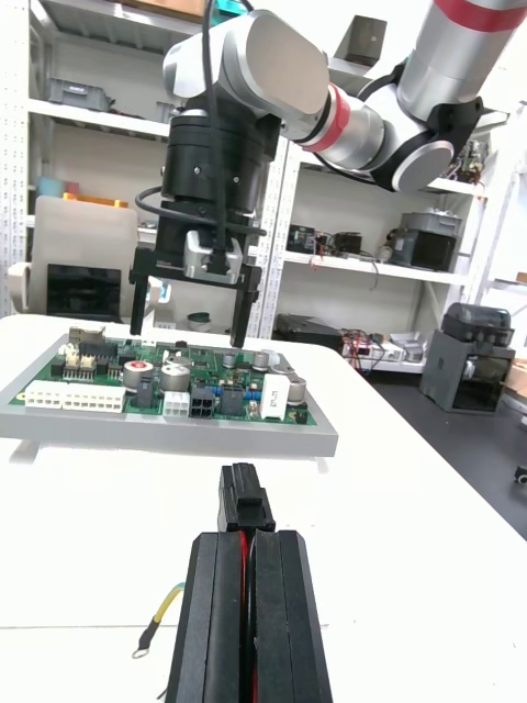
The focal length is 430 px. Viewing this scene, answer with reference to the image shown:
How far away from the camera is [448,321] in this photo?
271.6cm

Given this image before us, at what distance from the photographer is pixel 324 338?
2.691 metres

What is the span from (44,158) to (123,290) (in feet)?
3.827

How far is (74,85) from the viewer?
2.039 metres

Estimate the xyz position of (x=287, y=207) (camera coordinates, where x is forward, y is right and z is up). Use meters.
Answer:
(2.280, 0.144, 0.758)

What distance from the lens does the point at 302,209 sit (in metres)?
2.830

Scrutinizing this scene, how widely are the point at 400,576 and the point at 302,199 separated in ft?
8.954

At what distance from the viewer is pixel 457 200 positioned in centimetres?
283.6

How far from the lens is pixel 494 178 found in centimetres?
269.9

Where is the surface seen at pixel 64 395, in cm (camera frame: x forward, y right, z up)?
(23.5, -10.7, -2.5)

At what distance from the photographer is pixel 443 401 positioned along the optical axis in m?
2.653

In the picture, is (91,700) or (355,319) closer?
(91,700)

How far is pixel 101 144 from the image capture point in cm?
246.4

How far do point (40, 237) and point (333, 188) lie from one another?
1862 millimetres

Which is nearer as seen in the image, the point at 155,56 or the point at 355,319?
the point at 155,56

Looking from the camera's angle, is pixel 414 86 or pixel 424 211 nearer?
pixel 414 86

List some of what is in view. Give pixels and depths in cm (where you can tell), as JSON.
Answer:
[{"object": "board", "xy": [165, 397], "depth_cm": 25.1}, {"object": "black plug", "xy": [244, 499]}, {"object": "ring terminal", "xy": [153, 631]}]

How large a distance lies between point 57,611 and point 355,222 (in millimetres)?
2955
